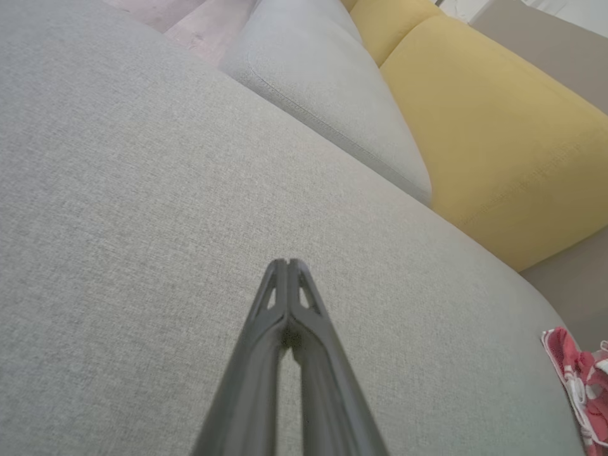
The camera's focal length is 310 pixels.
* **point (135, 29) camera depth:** 35.1 centimetres.
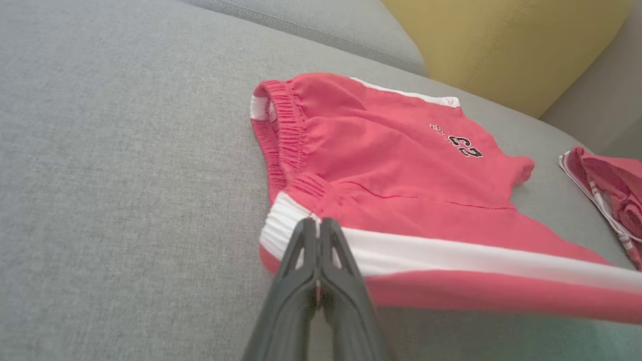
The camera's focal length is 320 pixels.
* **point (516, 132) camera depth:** 48.6 centimetres.
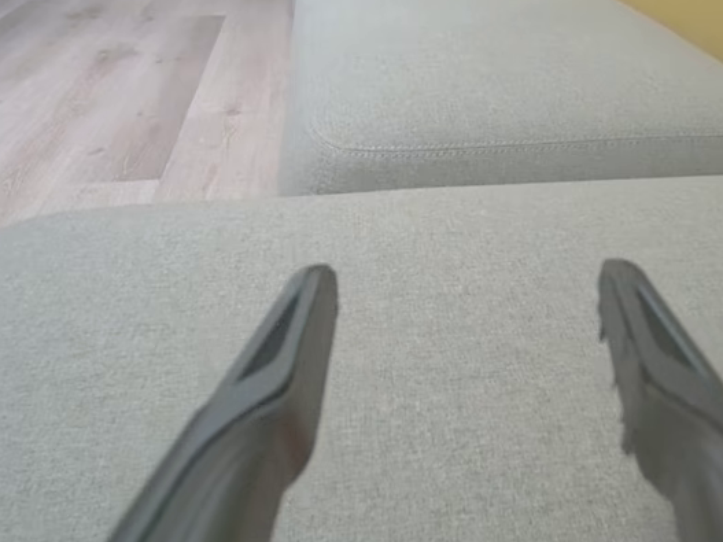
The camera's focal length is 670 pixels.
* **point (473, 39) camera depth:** 78.6 centimetres.
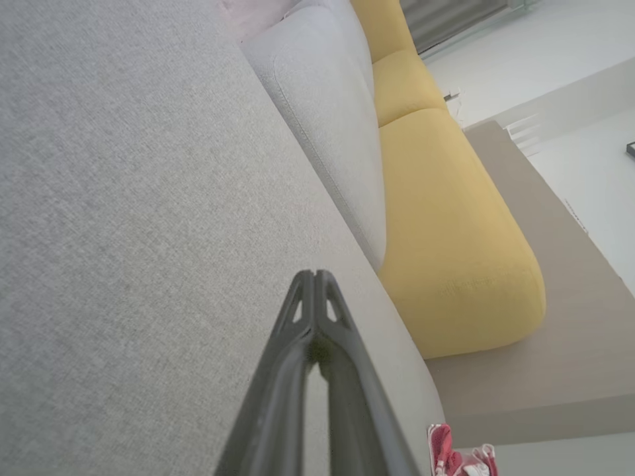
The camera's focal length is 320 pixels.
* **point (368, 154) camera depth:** 88.3 centimetres.
